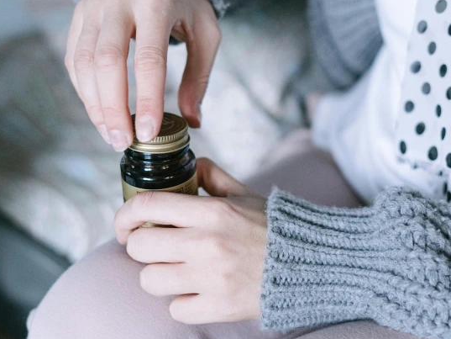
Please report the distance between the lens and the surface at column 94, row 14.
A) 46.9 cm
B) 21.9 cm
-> A)
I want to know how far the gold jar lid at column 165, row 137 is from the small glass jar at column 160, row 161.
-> 2.0 cm
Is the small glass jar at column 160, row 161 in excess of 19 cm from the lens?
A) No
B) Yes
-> B)
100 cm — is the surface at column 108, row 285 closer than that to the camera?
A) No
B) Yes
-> B)
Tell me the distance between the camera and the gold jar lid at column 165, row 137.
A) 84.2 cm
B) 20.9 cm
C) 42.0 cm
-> C)
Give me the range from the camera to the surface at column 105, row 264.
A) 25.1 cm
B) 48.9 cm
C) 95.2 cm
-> B)
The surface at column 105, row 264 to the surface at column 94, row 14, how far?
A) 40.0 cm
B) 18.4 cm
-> B)
